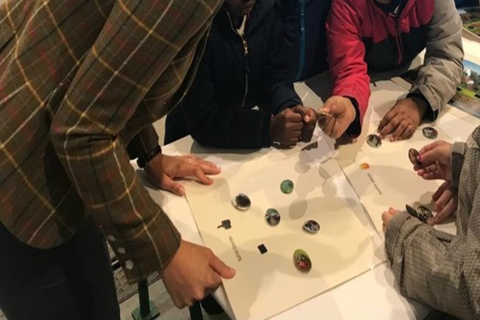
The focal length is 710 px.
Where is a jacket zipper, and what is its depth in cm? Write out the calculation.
Position in the image: (244, 54)
Edges: (243, 16), (244, 106)
Span in the image = √((244 - 243)² + (106 - 16)²) = 90 px
Physical span ≈ 25.0 cm
Depth = focal length × physical span / span in the image = 710 × 25.0 / 90 = 197.2 cm
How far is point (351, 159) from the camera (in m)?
1.90
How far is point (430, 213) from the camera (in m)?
1.73
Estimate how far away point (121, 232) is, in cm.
142.6
